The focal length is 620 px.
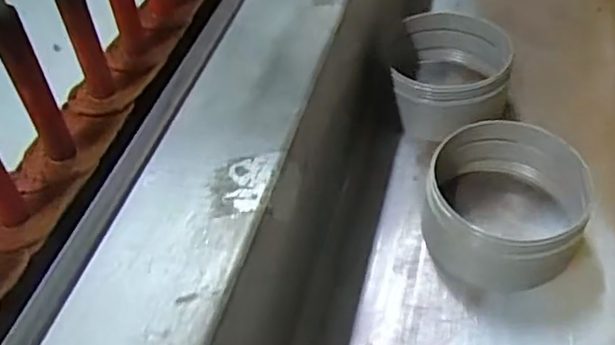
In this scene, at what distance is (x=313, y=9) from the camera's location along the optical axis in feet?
1.65

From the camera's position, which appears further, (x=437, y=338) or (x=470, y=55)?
(x=470, y=55)

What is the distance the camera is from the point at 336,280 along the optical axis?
1.745ft

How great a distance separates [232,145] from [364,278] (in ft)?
0.67

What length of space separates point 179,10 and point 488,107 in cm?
32.1

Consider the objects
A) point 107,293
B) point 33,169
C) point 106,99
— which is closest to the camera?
point 107,293

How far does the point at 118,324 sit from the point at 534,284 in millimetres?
356

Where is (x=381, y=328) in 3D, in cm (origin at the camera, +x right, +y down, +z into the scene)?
(6.0, 12.6, 50.1)

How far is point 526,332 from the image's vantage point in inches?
19.57

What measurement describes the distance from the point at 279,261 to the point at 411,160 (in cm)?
23.2

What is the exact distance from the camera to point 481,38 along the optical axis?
70.2 centimetres

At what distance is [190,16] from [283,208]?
0.17 meters

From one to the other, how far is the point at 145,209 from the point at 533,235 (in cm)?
37.2

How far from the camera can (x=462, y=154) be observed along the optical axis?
58.9 cm

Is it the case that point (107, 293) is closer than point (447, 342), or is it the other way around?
point (107, 293)

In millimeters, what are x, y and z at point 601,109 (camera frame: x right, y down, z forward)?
(326, -70, 684)

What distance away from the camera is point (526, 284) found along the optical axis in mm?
524

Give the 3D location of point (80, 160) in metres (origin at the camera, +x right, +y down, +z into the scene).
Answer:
(-0.136, -0.007, 0.369)

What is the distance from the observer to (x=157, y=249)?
1.149 feet

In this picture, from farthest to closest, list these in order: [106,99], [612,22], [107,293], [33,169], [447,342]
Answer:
[612,22] → [447,342] → [106,99] → [33,169] → [107,293]

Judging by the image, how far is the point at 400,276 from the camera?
0.54 meters

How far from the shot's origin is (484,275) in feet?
1.75

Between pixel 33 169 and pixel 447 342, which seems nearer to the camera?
pixel 33 169
